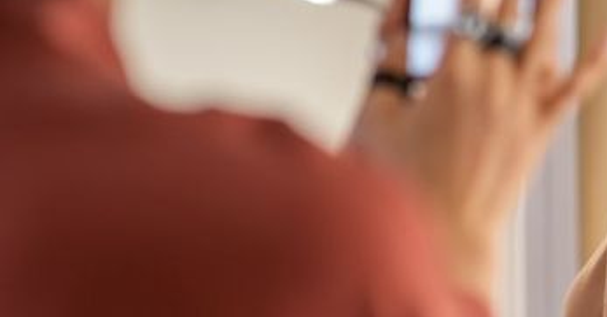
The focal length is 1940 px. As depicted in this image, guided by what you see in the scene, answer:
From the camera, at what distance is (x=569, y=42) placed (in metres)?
2.45

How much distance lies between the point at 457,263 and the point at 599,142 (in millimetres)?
1974

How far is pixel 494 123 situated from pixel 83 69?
0.44ft

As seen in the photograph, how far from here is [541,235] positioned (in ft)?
8.11

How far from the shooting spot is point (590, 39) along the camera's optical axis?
2458 millimetres

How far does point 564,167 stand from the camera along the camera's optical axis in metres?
2.47

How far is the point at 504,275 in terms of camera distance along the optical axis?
2.49m

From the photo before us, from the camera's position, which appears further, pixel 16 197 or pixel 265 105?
pixel 265 105

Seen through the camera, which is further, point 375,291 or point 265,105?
point 265,105

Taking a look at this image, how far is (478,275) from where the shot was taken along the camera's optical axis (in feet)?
1.80

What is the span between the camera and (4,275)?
47 cm

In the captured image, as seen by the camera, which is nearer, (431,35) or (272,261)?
(272,261)

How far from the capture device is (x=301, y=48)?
2.53 m

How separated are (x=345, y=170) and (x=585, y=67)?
14 centimetres

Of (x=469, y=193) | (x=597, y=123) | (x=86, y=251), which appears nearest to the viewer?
(x=86, y=251)

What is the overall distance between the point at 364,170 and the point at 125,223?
6 cm

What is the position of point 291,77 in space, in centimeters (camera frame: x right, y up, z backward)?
(-2, 10, -253)

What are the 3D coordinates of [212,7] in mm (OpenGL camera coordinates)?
(-118, 196, -2533)

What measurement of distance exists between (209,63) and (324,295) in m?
2.09

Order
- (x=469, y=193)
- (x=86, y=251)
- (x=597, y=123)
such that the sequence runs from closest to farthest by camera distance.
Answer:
(x=86, y=251) → (x=469, y=193) → (x=597, y=123)

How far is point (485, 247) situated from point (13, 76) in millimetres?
147

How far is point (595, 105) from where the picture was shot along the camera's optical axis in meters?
2.49

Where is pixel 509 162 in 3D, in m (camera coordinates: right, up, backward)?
(0.06, 0.00, -0.56)
